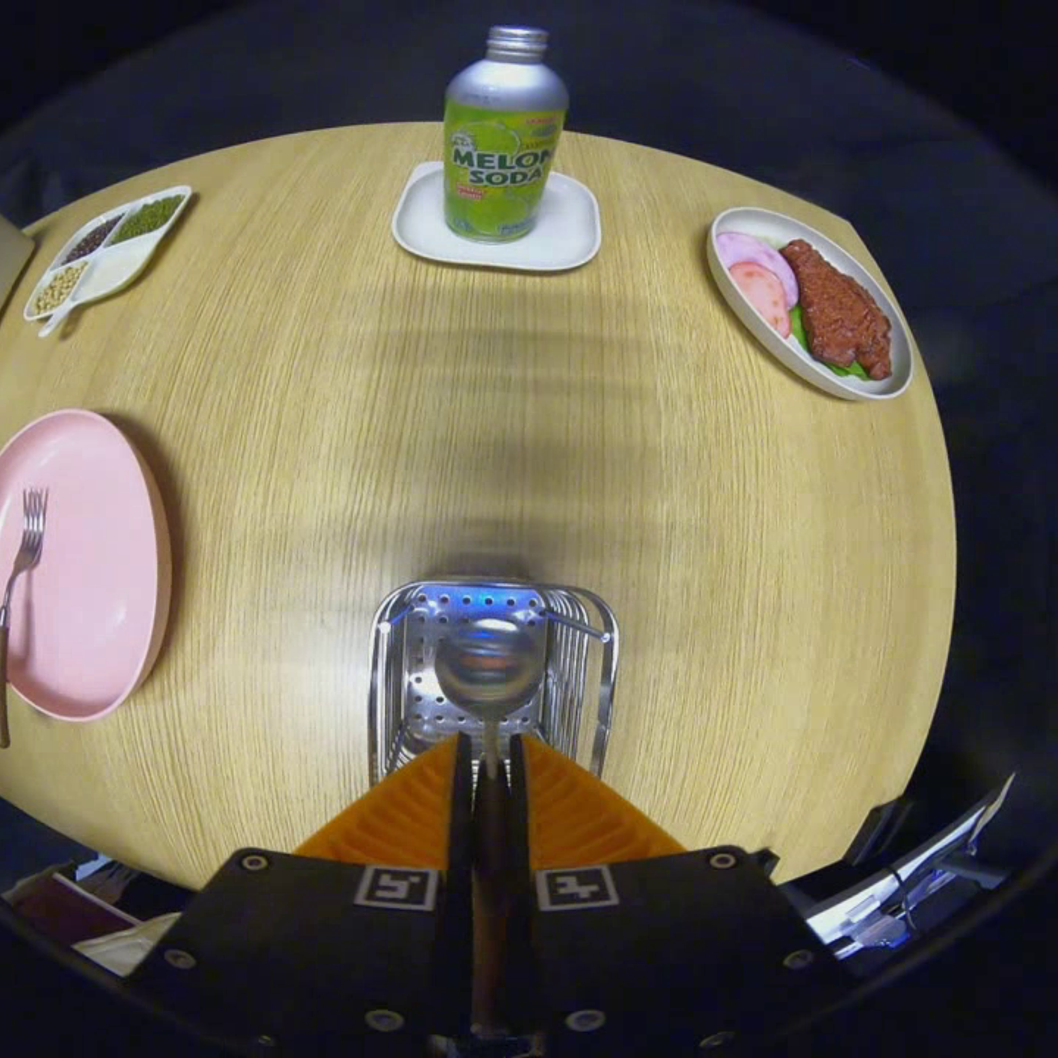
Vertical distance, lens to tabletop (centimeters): 23.9
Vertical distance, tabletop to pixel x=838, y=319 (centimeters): 4.0
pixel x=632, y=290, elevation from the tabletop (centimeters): 0.0
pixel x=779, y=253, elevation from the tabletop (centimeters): 2.9
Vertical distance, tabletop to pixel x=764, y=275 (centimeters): 2.9
